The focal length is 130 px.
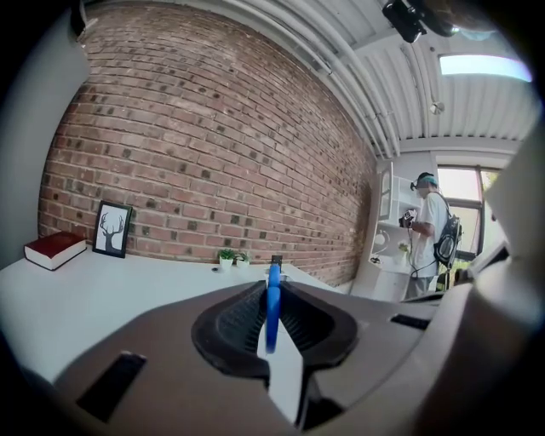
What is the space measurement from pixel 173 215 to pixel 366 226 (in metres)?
2.388

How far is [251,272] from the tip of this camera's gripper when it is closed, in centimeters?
53.0

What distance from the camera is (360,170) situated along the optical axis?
4.963 ft

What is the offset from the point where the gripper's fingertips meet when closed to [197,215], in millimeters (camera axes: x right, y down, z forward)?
(-347, -63, 421)

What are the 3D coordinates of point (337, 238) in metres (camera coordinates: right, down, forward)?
(0.684, 0.210, 1.260)

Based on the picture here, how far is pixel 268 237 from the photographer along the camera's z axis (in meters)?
0.761

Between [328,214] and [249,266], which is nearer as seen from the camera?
[249,266]

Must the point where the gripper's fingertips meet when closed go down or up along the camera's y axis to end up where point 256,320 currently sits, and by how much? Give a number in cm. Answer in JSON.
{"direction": "down", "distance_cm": 2.3}

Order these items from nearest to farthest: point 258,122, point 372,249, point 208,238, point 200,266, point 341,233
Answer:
point 200,266
point 208,238
point 258,122
point 341,233
point 372,249

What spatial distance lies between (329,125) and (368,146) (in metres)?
1.315

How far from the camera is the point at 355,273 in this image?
1.824 meters

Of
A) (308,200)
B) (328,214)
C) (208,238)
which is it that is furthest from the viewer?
(328,214)

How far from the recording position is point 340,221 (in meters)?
1.254

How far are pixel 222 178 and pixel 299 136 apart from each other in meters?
0.632

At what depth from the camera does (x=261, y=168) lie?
2.254 ft

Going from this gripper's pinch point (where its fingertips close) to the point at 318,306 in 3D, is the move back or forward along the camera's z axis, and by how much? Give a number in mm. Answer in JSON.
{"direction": "back", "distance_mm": 49}

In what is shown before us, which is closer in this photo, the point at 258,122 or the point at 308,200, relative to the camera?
the point at 258,122

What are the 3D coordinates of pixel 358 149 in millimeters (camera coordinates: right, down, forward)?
(1168, -940, 1447)

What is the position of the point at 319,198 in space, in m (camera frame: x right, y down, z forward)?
(0.385, -0.157, 1.008)

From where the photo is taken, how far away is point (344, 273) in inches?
59.95

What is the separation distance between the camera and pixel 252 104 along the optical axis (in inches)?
23.68

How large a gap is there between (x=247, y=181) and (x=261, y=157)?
0.563ft

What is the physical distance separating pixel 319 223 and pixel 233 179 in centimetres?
77.0

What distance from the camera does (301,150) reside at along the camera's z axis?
0.842 m

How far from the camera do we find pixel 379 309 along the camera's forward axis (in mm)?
42

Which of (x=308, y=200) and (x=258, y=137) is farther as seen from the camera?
(x=308, y=200)

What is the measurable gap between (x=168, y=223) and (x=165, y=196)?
116 mm
